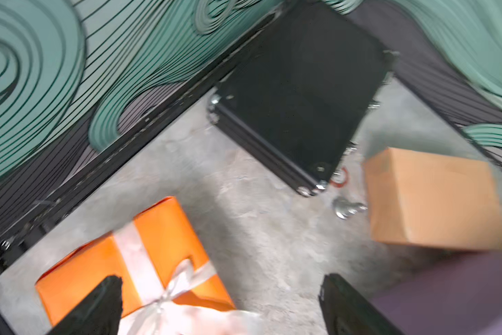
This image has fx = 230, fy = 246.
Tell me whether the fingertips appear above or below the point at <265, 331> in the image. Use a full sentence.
In the image, the fingertips are above the point at <265, 331>.
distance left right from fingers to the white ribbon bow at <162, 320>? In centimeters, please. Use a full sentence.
In the left-right direction, the white ribbon bow at <162, 320> is displaced from the claw by 5.2 centimeters left.
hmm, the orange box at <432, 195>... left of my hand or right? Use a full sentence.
To bring the tool in line with the orange box at <432, 195>, nudge it right.
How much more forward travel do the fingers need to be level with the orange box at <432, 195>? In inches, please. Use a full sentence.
Measured along the approach axis, the fingertips are short of the orange box at <432, 195> by 8.1 inches.
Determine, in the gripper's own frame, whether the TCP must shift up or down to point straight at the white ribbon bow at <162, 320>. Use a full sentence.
In the tool frame, pointing straight at the white ribbon bow at <162, 320> requires the gripper to move down.
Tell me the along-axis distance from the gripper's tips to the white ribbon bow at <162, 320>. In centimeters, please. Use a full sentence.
Moving straight along its axis, the tool tip reaches the level of the white ribbon bow at <162, 320> after 5.7 centimeters.
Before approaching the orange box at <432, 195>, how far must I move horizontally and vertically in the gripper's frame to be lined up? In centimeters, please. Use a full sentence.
The in-plane displacement from the gripper axis to the orange box at <432, 195> amounts to 30.3 centimeters right and 11.3 centimeters down.
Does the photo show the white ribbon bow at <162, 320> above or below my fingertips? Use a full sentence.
In the photo, the white ribbon bow at <162, 320> is below the fingertips.
